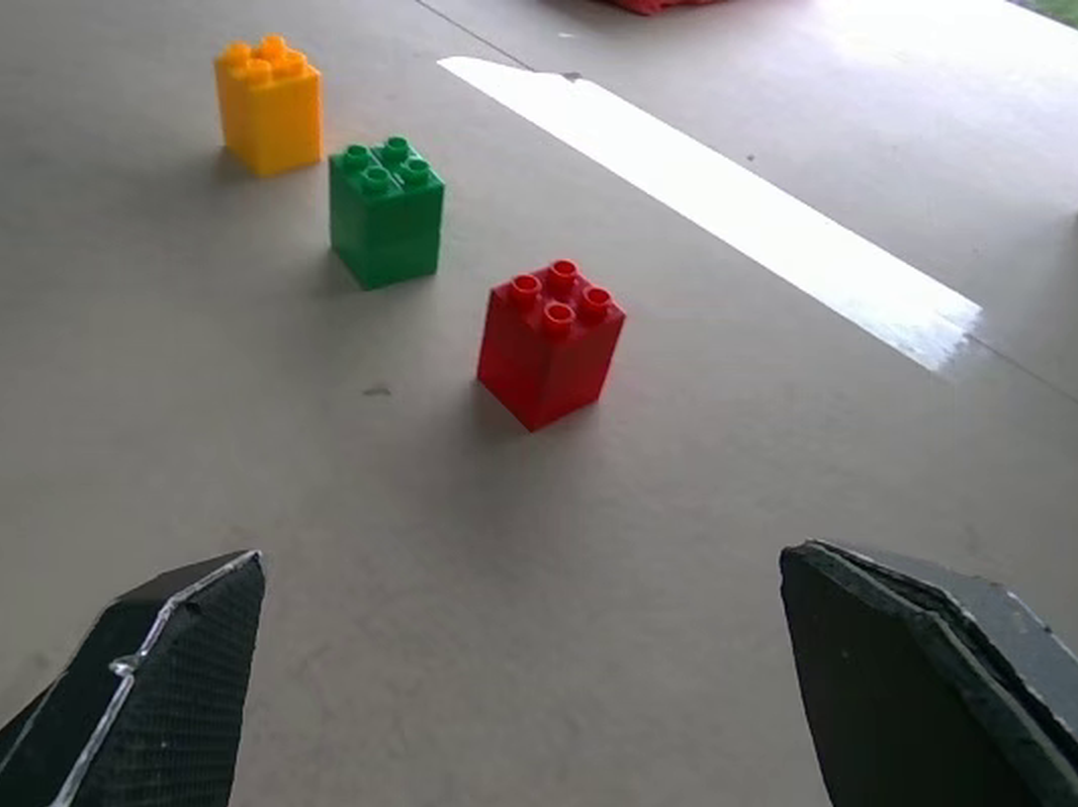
Please tell me the depth of the red cube located at (553, 328) as seen from the camera. Tell me briefly.
Answer:
Looks like 22.9 cm.
2.2 cm of clearance, enough for the red cube located at (553, 328)? Yes or no?
Answer:
no
